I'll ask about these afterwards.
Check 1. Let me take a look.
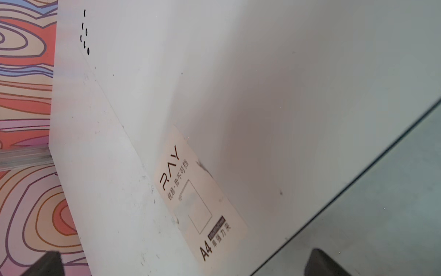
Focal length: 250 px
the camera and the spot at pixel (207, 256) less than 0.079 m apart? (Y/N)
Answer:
N
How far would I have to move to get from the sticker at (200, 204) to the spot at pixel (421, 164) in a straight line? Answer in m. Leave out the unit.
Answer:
0.127
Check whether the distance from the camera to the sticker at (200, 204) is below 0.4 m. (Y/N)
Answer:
Y
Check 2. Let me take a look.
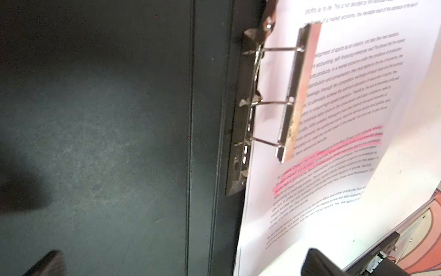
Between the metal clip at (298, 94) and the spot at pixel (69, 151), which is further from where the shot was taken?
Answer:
metal clip at (298, 94)
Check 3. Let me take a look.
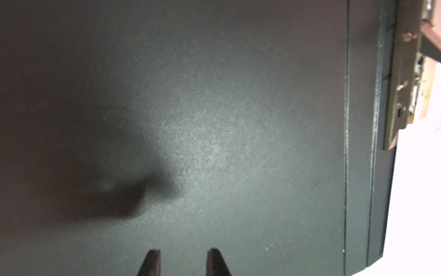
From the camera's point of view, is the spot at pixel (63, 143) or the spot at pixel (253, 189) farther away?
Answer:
spot at pixel (253, 189)
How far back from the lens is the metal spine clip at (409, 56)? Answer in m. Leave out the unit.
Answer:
0.146
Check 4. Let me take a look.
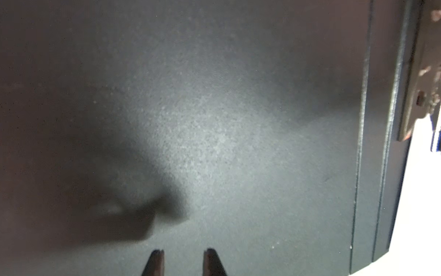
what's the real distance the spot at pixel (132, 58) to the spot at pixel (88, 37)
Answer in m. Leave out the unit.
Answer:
0.013
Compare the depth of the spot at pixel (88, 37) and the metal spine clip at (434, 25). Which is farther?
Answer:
metal spine clip at (434, 25)
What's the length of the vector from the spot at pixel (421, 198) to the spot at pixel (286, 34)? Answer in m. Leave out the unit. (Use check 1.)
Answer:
0.083
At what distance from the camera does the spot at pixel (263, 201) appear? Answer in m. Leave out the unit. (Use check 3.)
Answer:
0.138
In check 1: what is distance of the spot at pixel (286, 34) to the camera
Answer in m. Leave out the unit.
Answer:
0.126
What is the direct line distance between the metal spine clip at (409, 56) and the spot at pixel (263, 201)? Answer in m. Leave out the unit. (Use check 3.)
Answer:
0.104
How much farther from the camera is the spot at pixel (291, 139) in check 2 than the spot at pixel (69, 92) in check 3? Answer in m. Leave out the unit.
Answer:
0.072
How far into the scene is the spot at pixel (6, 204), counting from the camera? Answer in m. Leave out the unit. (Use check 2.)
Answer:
0.085
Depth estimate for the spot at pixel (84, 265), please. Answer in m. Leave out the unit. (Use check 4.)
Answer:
0.088
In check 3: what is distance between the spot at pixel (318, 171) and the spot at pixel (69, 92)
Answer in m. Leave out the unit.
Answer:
0.133
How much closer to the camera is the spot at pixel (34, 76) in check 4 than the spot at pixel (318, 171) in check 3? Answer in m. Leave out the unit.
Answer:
0.092
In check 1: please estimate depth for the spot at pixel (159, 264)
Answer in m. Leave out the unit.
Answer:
0.237
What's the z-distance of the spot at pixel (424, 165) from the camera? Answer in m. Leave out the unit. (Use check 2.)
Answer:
0.500
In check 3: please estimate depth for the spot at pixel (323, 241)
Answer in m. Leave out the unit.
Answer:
0.183
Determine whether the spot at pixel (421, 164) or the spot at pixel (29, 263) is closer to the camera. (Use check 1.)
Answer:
spot at pixel (421, 164)
